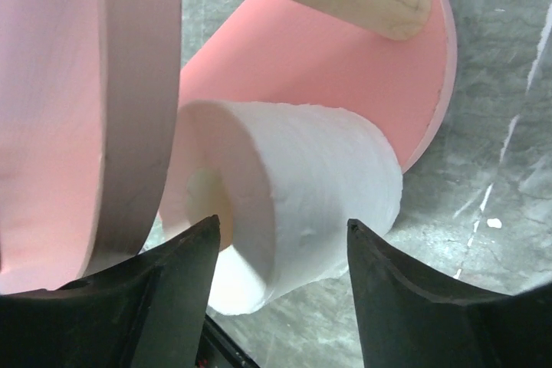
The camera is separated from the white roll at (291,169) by 5.1 inches.
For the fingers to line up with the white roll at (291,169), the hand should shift 0.2 inches right.
